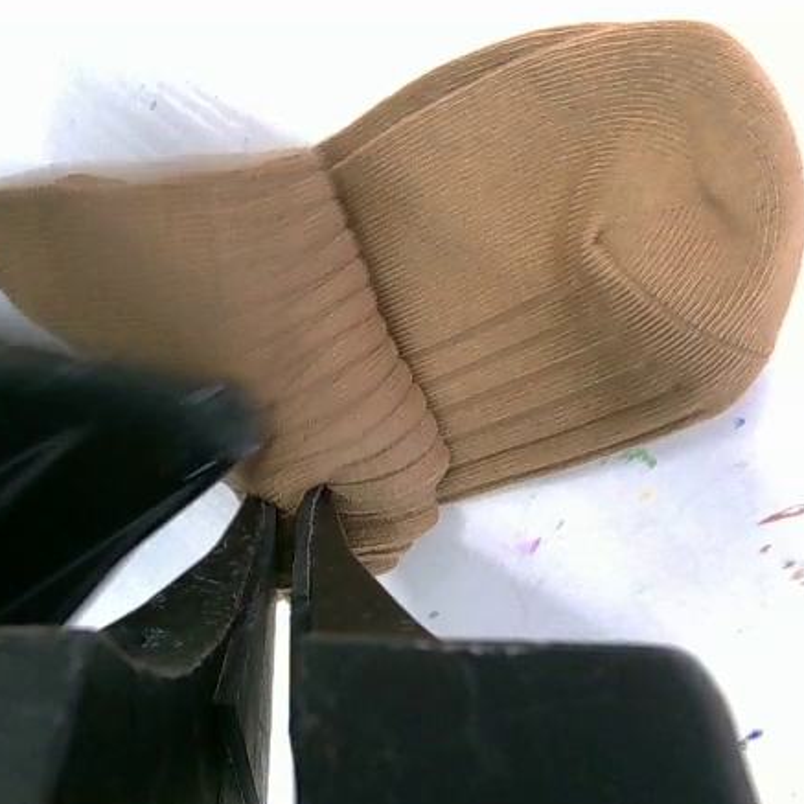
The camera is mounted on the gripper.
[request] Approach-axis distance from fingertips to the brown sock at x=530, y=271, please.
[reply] 2.9 centimeters
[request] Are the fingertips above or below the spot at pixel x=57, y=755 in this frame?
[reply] above
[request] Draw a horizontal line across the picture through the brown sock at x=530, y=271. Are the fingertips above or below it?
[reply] below
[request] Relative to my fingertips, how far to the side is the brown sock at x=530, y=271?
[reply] right by 4.6 centimeters
